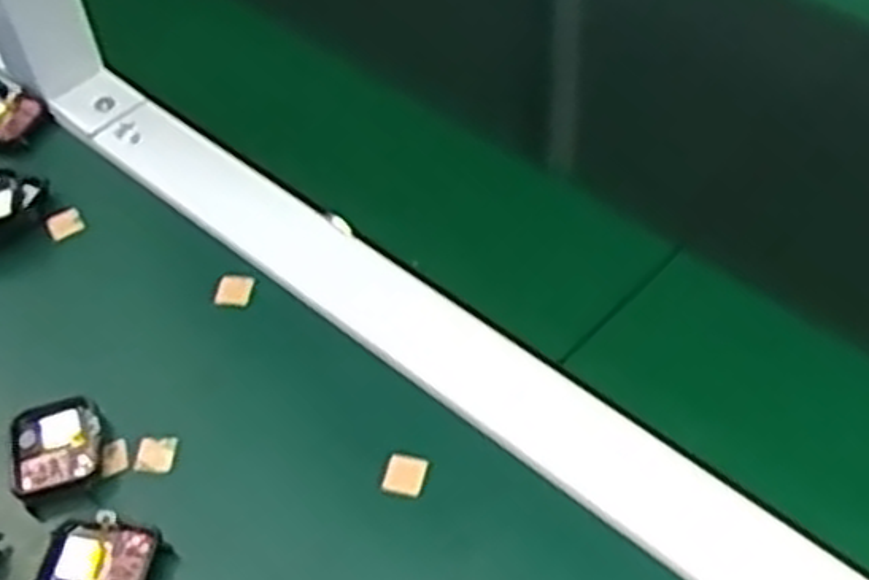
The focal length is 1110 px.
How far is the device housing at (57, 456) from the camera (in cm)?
46.1
